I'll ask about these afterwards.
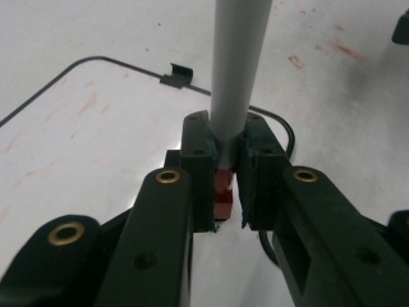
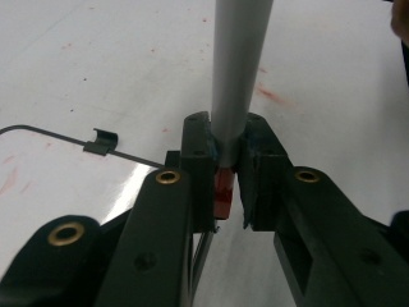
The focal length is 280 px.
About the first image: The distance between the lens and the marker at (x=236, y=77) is 78 millimeters.
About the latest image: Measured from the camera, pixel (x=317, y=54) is 271 millimeters away.
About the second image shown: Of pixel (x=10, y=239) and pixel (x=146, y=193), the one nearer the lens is pixel (x=146, y=193).
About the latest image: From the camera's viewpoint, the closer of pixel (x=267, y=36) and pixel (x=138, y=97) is pixel (x=138, y=97).
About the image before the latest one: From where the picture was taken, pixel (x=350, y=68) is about 205 millimeters away.
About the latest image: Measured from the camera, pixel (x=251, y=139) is 90 millimeters away.
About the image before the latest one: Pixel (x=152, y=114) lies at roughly 171 millimeters from the camera.
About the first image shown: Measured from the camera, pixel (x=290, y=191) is 69 millimeters away.
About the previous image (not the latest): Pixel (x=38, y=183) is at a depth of 142 millimeters.
